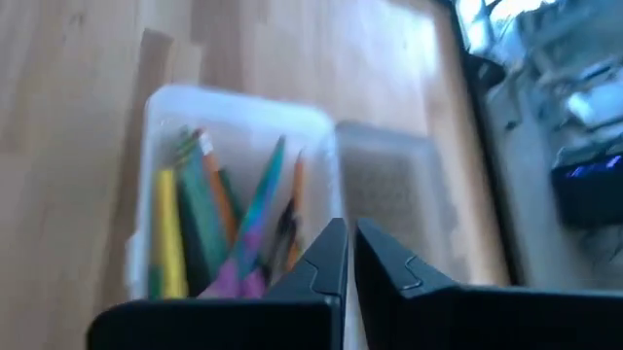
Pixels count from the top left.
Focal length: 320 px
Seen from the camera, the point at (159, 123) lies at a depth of 22cm.
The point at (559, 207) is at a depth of 232cm.
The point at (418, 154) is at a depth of 35cm.
